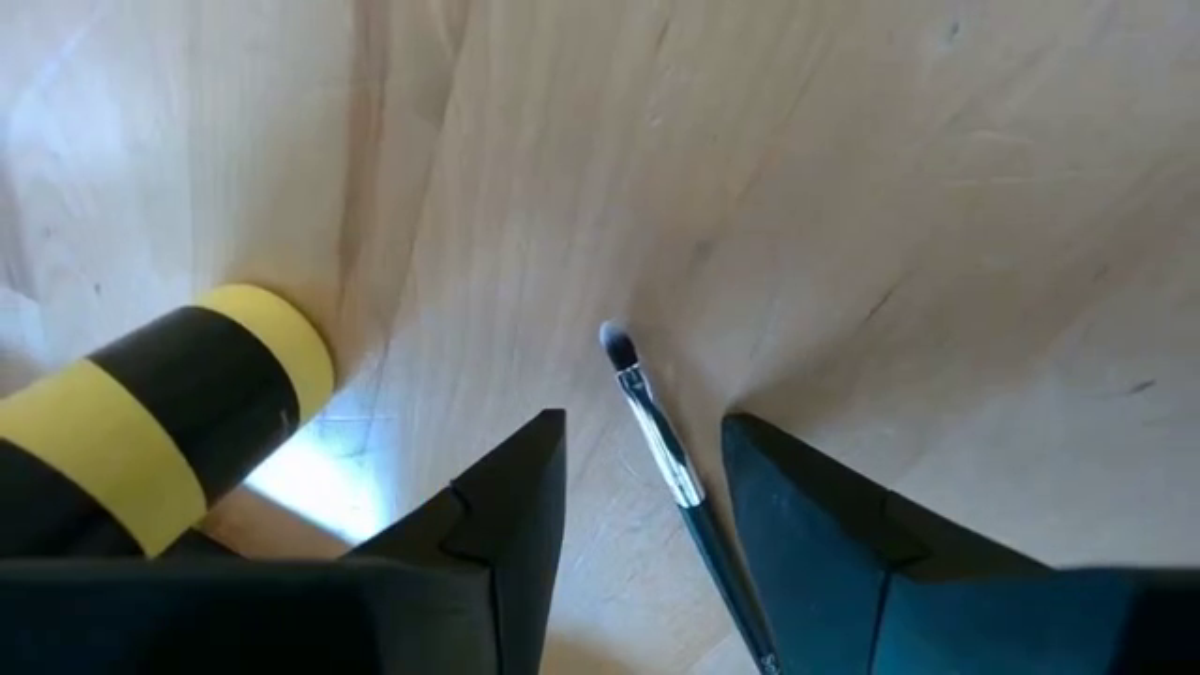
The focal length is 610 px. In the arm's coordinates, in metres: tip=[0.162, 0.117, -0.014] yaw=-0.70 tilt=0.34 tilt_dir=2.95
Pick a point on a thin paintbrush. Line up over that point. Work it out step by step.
Thin paintbrush: at (666, 450)
Going straight down, the gripper lands at: (657, 432)
Gap right in the picture ≈ 0.002 m
Gap up in the picture ≈ -0.004 m
Picture right, in the arm's axes = (cos(yaw), sin(yaw)) = (cos(-0.70), sin(-0.70)) = (0.765, -0.644)
Picture up, in the arm's axes = (-sin(yaw), cos(yaw)) = (0.644, 0.765)
Move = gap right * picture right + gap up * picture up = 0.002 * (0.765, -0.644) + (-0.004) * (0.644, 0.765) = (-0.001, -0.004) m
Goal = tip + move = (0.162, 0.117) + (-0.001, -0.004) = (0.161, 0.113) m
Distance to move = sqrt((-0.001)^2 + (-0.004)^2) = 0.004 m
Already lined up (within 0.02 m)? 0.004 < 0.02, so yes
